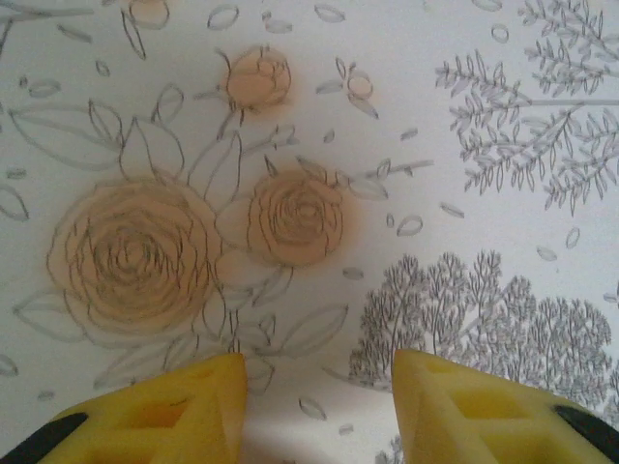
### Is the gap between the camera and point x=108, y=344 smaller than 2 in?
No

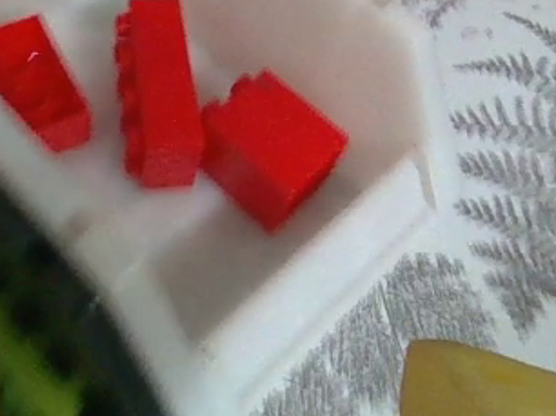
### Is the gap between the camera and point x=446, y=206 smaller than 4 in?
No

